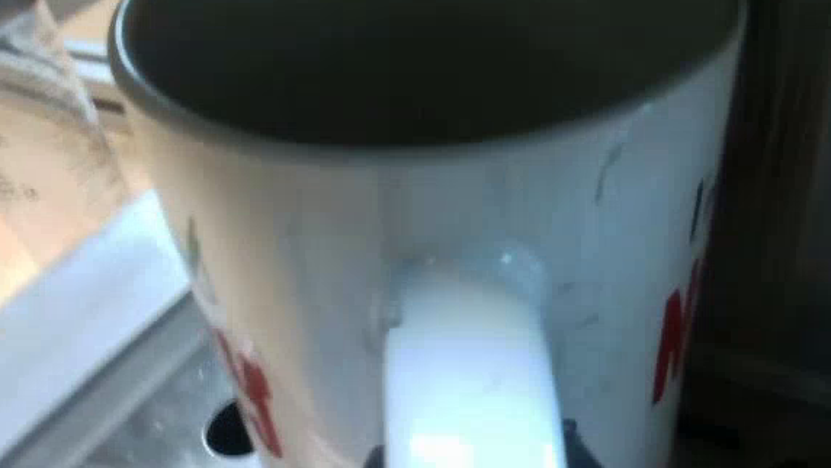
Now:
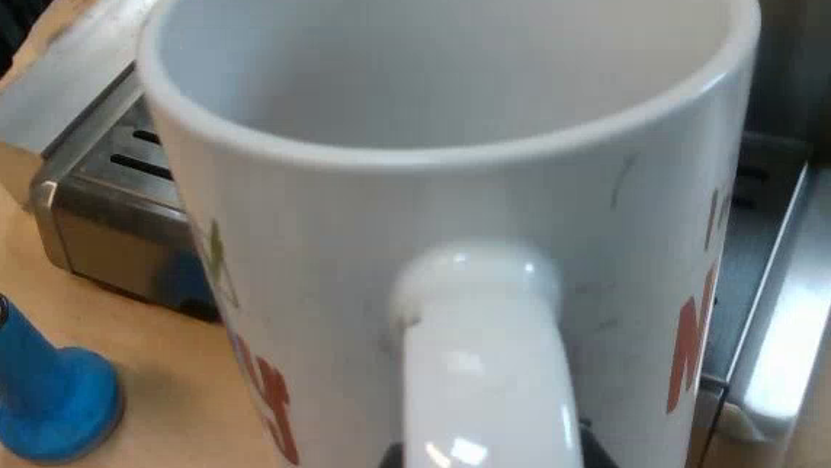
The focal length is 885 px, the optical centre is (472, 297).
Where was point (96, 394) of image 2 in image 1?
out of view
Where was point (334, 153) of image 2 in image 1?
moved
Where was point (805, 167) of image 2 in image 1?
out of view
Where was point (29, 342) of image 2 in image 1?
out of view
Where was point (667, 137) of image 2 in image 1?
moved
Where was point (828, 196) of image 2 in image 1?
out of view
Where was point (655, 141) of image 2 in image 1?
moved
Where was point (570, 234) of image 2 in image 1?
moved
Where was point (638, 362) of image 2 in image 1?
moved
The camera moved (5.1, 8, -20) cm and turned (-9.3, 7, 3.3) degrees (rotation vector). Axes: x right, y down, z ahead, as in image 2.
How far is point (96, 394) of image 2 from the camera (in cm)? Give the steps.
In image 1: out of view, so can't triangulate
Estimated depth ≈ 36.0 cm
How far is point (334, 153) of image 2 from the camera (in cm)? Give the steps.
In image 1: it moved, so can't triangulate
Estimated depth ≈ 9.4 cm
